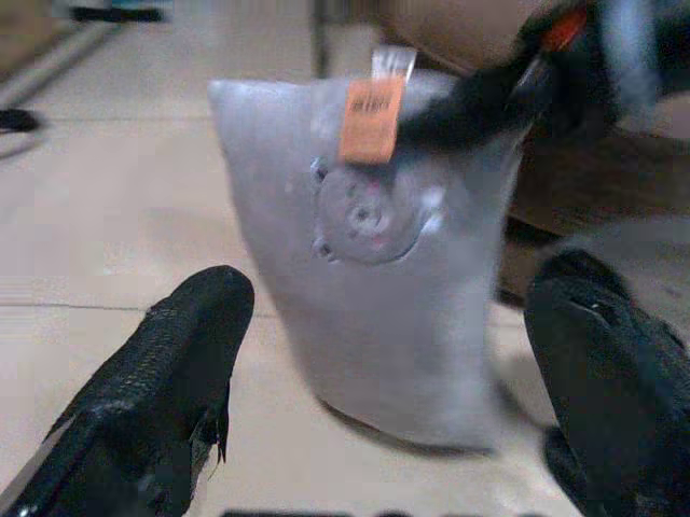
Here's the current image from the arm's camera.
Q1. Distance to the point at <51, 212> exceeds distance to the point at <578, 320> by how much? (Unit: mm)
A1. The gap is 756 mm.

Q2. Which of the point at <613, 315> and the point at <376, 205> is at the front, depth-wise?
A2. the point at <613, 315>

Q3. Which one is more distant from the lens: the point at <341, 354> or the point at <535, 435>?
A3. The farther one is the point at <535, 435>.

